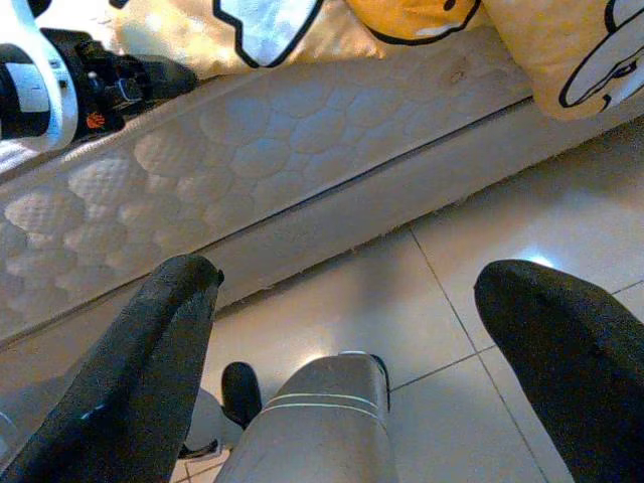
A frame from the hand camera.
The distance between the lens and the spot at pixel (502, 441) is 61 cm.
From the lens, the spot at pixel (468, 101) is about 48 cm away.
Of the spot at pixel (281, 140) and the spot at pixel (613, 245), the shallower in depth is the spot at pixel (281, 140).
The spot at pixel (186, 165) sits 39 cm from the camera.
The estimated depth of the spot at pixel (61, 56) from the camera is 22 cm.
